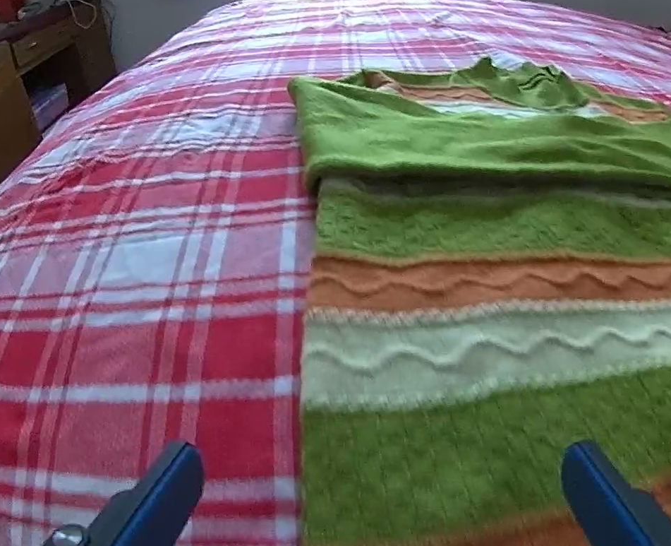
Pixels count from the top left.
Which of the surface at (118,436) and the surface at (35,352) is the camera farther from? Answer: surface at (35,352)
Could you estimate how far the plaid bed at (108,262) is from the camera? Answer in inches. Answer: 8.5
Depth estimate for the surface at (113,66), please. Answer in inches. Answer: 72.8
Which one's further back, the surface at (322,359) or the surface at (406,221)? Answer: surface at (406,221)
distance camera the surface at (106,71)
Answer in inches. Answer: 70.6
